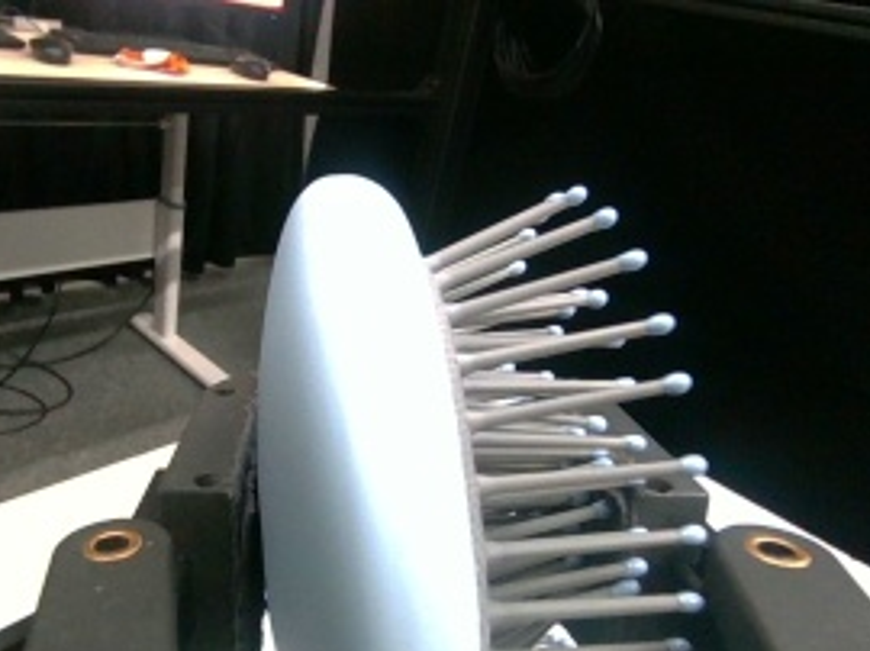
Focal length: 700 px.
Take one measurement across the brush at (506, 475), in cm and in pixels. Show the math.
Actual size ≈ 5.1 cm
Edges: (259, 475), (694, 475)
Apparent size = 694 - 259 = 435 px
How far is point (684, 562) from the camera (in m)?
0.08
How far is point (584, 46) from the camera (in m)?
1.25
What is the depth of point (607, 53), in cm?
122.5
